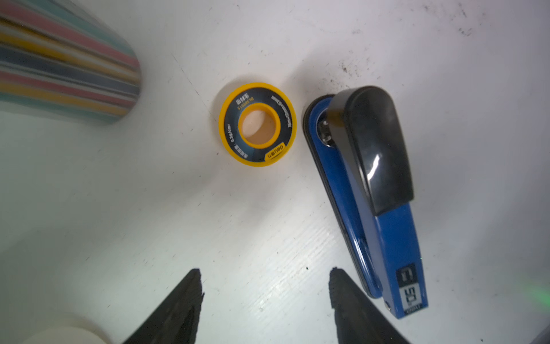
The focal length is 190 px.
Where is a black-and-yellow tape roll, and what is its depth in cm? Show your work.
Location: (260, 151)
Opposite edges: (231, 155), (283, 93)
Size in the image = sqrt((283 - 231)^2 + (155 - 93)^2) = 81 px
Physical size: about 5.3 cm
Depth = focal length * physical size / size in the image = 190 * 5.3 / 81 = 12.4 cm
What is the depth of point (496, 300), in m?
0.17
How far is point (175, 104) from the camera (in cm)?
14.8
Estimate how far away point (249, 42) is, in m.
0.15
